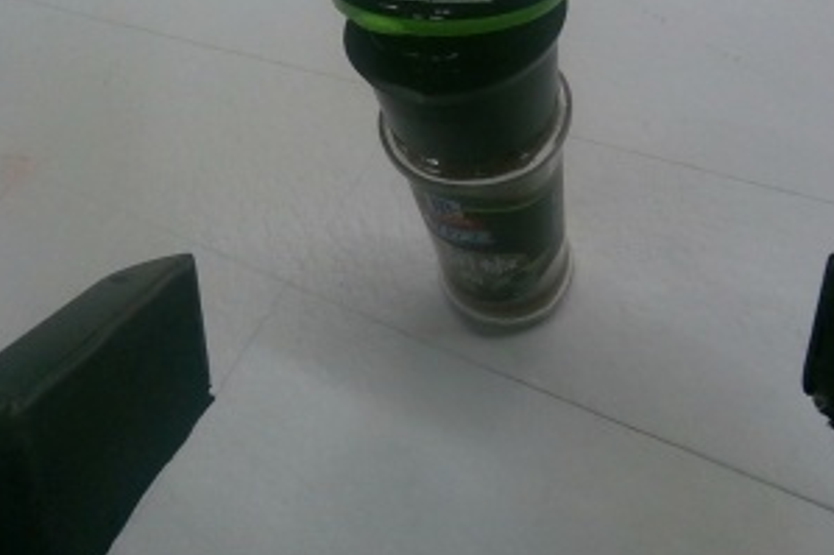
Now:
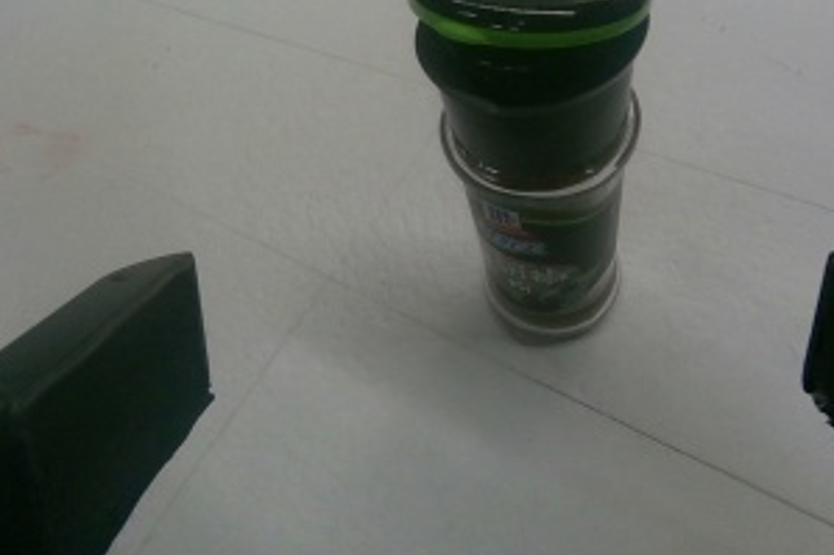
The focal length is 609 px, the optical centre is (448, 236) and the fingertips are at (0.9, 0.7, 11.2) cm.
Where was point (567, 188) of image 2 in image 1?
[504, 174]
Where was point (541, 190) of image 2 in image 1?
[478, 177]
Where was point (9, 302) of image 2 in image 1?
out of view
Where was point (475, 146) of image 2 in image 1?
[412, 139]
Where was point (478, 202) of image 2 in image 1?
[422, 195]
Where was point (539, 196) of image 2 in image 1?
[478, 184]
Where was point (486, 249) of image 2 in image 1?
[437, 243]
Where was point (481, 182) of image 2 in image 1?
[421, 175]
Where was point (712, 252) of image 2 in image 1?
[661, 235]
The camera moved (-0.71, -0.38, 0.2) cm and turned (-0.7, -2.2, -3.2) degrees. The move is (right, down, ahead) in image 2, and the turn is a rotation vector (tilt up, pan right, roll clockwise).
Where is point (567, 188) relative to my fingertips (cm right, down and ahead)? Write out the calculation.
Match in image 1: (504, 174)
Lens distortion: small
With the camera's turn undone = (504, 174) rotated by (0.7, 2.2, 3.2) degrees = (531, 170)
Shift in x = 531 − 567 = -36 px
Pixels from centre = 531 − 448 = 83 px
Depth = (focal length × move right − pixels from centre × move ahead) ÷ shift = (609 × (-0.71) − 83 × 0.2) ÷ (-36) = (-432.39 − 16.6) ÷ (-36) = -448.99 ÷ (-36) = 12.5 cm
Right of the camera = (x − centre x) × depth ÷ focal length = (567 − 448) × 12.5 ÷ 609 = 2.4 cm
Down from the camera = (y − centre y) × depth ÷ focal length = (188 − 236) × 12.5 ÷ 609 = -1.0 cm
From the fingertips = (right, down, depth) − fingertips = (2.4, -1.0, 12.5) − (0.9, 0.7, 11.2) = (1.5, -1.7, 1.3) cm
Between the fingers? no
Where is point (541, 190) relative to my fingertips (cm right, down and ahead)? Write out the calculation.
Match in image 1: (478, 177)
Lens distortion: small
With the camera's turn undone = (478, 177) rotated by (0.7, 2.2, 3.2) degrees = (505, 172)
Shift in x = 505 − 541 = -36 px
Pixels from centre = 505 − 448 = 57 px
Depth = (focal length × move right − pixels from centre × move ahead) ÷ shift = (609 × (-0.71) − 57 × 0.2) ÷ (-36) = (-432.39 − 11.4) ÷ (-36) = -443.79 ÷ (-36) = 12.3 cm
Right of the camera = (x − centre x) × depth ÷ focal length = (541 − 448) × 12.3 ÷ 609 = 1.9 cm
Down from the camera = (y − centre y) × depth ÷ focal length = (190 − 236) × 12.3 ÷ 609 = -0.9 cm
From the fingertips = (right, down, depth) − fingertips = (1.9, -0.9, 12.3) − (0.9, 0.7, 11.2) = (1.0, -1.6, 1.1) cm
Between the fingers? maybe
